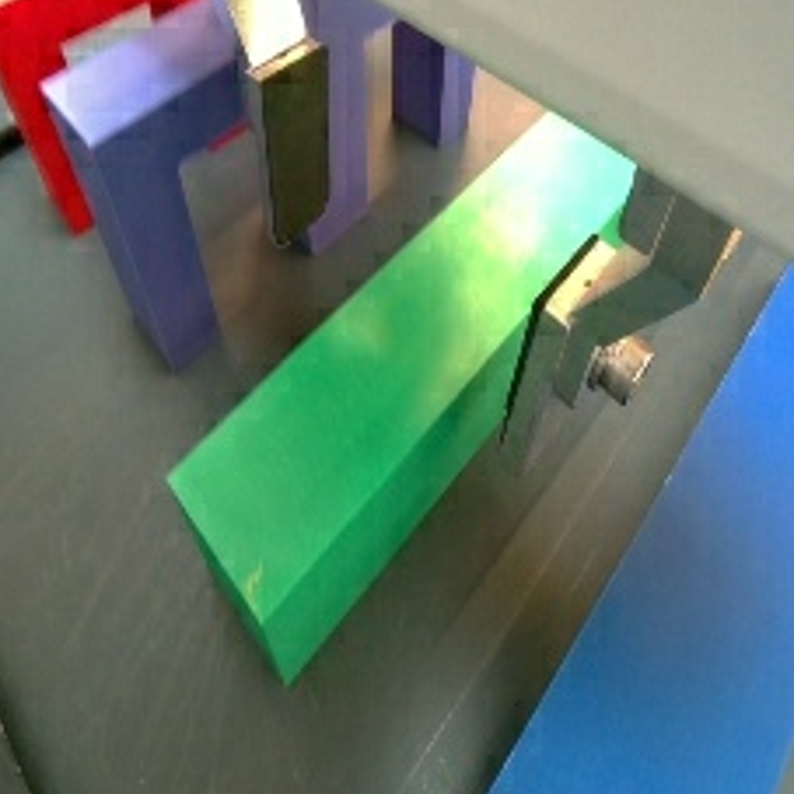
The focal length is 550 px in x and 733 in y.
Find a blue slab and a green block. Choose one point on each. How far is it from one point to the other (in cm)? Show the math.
Blue slab: pixel (669, 729), depth: about 10.2 cm
Green block: pixel (309, 487), depth: about 12.6 cm
Offset in the image plane: about 7.7 cm
Depth offset = 12.6 - 10.2 = 2.4 cm
Total distance = sqrt(offset in the image plane^2 + depth offset^2) = sqrt(7.7^2 + 2.4^2) = 8.1 cm
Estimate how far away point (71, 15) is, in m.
0.18
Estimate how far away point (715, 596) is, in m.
0.11
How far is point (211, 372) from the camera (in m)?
0.19
